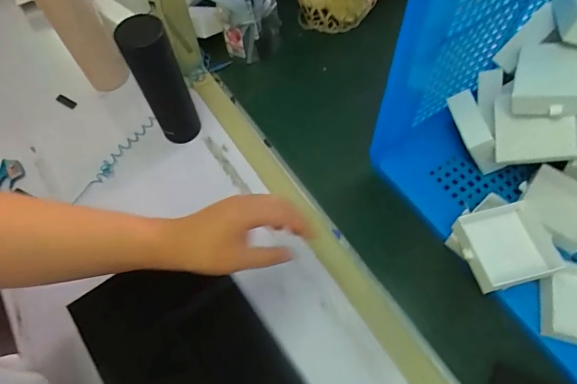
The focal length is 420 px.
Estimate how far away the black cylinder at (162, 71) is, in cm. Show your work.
Endpoints: (130, 16), (192, 140)
Actual size ≈ 20.6 cm
Size in pixels = √((192 − 130)² + (140 − 16)²) = 139 px
Depth = focal length × actual size ÷ size in pixels = 420 × 20.6 ÷ 139 = 62.2 cm
